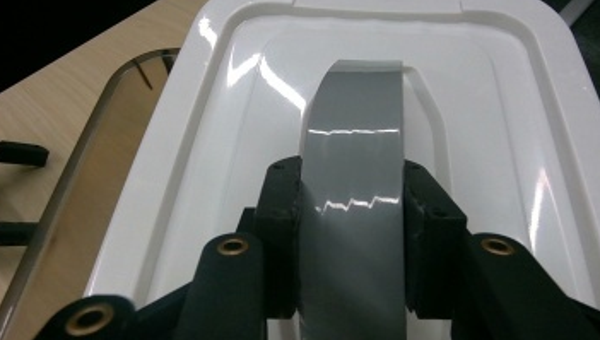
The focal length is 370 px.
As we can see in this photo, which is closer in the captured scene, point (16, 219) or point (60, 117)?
point (16, 219)

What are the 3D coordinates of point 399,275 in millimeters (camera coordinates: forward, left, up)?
(80, -22, -23)

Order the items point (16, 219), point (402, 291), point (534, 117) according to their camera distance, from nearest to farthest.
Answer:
1. point (402, 291)
2. point (534, 117)
3. point (16, 219)

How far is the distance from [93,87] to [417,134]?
1.411 feet

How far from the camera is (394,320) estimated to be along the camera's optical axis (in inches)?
3.12

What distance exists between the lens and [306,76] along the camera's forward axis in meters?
0.183

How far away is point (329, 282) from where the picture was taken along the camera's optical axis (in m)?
0.082

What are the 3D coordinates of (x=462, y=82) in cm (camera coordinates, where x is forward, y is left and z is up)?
(17.7, -7.9, 4.3)

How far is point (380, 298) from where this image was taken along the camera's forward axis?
8.0cm

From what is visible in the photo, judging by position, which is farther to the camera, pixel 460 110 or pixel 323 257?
pixel 460 110

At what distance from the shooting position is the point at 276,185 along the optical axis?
8.7cm

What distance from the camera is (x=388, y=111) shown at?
10.0cm

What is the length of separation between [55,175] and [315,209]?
1.282 feet

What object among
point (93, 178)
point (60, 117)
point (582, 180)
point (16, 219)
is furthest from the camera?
point (60, 117)

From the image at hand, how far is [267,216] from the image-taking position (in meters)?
0.074

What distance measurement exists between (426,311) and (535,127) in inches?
5.00

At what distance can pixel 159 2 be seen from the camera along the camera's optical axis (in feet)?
1.827

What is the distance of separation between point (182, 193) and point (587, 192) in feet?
0.487

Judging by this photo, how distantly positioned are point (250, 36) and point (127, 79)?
0.372ft

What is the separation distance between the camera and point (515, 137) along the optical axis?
0.161m

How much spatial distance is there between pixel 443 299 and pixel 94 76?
50.7 cm

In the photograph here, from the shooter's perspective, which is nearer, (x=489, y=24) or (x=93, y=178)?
(x=489, y=24)

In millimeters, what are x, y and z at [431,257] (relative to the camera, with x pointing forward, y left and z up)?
(74, -26, -17)
